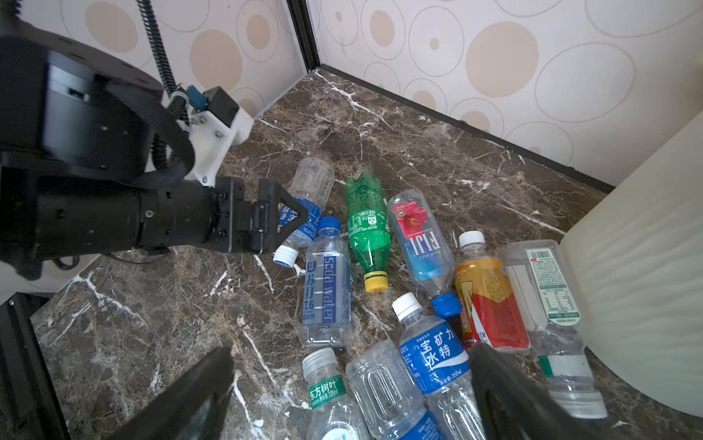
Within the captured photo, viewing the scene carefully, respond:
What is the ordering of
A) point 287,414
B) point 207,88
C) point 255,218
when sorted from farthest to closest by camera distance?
point 207,88 > point 287,414 > point 255,218

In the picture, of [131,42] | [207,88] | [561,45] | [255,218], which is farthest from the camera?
[207,88]

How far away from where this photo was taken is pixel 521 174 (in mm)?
397

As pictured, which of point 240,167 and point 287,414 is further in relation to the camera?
point 240,167

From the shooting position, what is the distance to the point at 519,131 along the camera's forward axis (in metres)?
0.43

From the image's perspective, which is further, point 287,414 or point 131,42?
point 131,42

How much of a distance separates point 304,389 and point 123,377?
0.855 feet

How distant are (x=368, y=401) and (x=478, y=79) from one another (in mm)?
475

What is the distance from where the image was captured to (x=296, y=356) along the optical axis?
32.3 centimetres

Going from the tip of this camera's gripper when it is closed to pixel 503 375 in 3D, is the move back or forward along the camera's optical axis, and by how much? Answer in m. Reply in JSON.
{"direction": "back", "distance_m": 0.023}

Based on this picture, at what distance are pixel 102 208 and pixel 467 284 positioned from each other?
33.4 centimetres

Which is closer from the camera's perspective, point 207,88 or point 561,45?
point 561,45

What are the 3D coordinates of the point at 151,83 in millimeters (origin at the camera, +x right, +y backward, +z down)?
(-124, -152, -78)

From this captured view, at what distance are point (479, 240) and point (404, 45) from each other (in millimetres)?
369

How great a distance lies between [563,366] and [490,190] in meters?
0.23

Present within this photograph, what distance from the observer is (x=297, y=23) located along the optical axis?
1.851 ft

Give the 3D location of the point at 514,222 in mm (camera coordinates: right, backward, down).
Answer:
(243, -364, 6)

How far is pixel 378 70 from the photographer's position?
54.5 centimetres

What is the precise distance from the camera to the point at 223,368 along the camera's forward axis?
0.300 ft

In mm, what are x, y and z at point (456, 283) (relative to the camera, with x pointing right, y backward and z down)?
(133, -310, 77)

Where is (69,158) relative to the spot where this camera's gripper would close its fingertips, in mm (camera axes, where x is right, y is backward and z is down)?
(-150, -37, -80)

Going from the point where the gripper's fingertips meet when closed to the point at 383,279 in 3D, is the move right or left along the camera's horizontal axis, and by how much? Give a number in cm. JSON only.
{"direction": "right", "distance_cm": 4.2}

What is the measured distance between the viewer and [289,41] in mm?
592

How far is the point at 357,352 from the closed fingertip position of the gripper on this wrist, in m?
0.25

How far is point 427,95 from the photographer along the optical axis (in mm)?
504

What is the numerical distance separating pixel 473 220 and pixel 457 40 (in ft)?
0.91

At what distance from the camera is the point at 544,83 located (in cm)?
36.4
